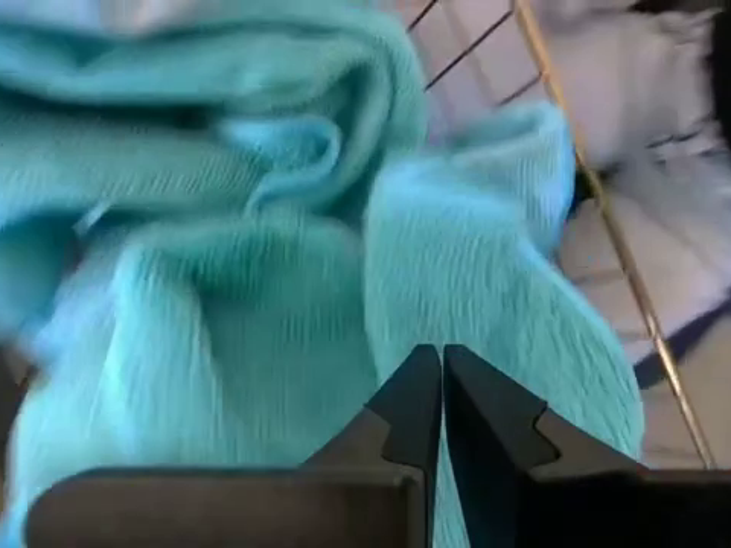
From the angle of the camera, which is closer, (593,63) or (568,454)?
(568,454)

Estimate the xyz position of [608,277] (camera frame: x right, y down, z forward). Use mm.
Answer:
(315, 5, 618)

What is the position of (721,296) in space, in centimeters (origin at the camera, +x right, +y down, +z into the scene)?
(48.4, 3.0, 63.6)

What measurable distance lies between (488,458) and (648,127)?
2.204 ft

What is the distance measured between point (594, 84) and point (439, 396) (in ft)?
2.124

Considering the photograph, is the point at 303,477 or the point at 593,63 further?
the point at 593,63

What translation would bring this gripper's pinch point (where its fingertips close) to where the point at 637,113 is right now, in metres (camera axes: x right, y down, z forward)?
(0.334, -0.228, 0.505)

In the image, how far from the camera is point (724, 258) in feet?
2.003

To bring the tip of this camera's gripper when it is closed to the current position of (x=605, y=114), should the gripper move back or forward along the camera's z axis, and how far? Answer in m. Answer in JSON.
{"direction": "forward", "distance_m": 0.511}

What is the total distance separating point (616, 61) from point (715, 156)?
170mm

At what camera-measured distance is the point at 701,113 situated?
0.559 m

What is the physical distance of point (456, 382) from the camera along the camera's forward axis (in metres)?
0.087

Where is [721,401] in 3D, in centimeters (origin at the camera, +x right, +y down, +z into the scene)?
(101.4, 36.3, 132.8)

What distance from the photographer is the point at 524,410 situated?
0.234 feet

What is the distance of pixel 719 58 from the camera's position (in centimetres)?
54.1

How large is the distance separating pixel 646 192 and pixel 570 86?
0.568ft

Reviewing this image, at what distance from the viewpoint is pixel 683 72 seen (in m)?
0.568

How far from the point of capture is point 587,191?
27.04 inches

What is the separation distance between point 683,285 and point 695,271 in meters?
0.024

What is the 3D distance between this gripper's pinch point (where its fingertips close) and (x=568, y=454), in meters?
0.050

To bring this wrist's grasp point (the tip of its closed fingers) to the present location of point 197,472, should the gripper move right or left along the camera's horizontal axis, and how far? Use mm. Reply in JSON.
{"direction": "left", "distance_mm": 29}

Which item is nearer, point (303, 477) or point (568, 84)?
point (303, 477)

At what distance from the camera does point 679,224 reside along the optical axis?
60.9 centimetres

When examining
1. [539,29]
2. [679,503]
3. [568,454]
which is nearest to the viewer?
[679,503]

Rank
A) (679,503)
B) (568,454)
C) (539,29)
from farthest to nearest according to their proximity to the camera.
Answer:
(539,29)
(568,454)
(679,503)

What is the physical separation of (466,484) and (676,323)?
664 mm

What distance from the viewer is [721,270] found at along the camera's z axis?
2.023ft
